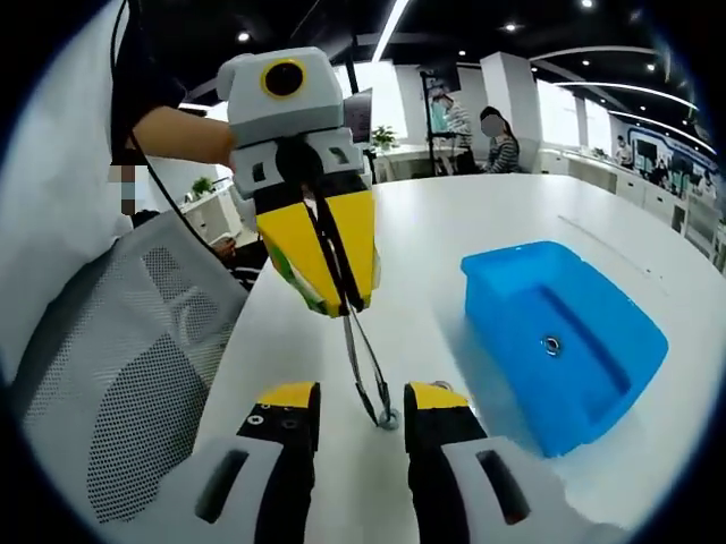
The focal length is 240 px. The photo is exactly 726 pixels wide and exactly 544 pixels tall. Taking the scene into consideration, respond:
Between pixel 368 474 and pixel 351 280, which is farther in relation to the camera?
pixel 368 474

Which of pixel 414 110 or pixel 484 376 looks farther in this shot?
pixel 414 110

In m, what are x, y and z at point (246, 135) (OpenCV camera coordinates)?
(-0.077, -0.093, 0.123)

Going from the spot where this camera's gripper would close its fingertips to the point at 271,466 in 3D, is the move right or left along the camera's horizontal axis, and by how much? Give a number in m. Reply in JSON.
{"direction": "left", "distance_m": 0.030}

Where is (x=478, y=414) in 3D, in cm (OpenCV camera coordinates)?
(7.4, 8.9, 12.4)

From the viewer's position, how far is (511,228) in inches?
13.33

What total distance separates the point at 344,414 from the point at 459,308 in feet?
0.457

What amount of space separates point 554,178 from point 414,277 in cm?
90.6

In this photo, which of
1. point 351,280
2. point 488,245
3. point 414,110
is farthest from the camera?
point 414,110

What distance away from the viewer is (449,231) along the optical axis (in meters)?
0.357

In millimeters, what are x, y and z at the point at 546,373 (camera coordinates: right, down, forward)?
(99, 53, 95)

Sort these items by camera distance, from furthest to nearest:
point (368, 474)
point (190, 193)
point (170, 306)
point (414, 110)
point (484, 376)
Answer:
point (414, 110) → point (190, 193) → point (170, 306) → point (484, 376) → point (368, 474)

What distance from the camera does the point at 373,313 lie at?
22.7cm

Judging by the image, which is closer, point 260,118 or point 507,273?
point 260,118

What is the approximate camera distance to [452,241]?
328 millimetres

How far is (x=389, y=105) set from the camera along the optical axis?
11.811ft

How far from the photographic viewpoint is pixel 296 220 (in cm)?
8.8

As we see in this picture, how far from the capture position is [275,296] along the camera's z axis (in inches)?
10.97

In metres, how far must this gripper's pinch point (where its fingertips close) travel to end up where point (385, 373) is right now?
0.045

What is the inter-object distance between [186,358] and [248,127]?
230 mm

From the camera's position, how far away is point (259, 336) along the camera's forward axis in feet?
0.728

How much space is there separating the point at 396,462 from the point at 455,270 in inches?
8.45

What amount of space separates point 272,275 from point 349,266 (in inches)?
10.84

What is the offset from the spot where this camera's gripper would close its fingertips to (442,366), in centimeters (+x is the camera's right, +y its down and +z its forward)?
(5.5, 0.5, 3.8)

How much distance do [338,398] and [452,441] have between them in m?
0.109

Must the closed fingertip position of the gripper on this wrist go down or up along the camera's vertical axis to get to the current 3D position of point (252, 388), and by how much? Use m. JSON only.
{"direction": "down", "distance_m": 0.030}

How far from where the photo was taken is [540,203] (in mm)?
431
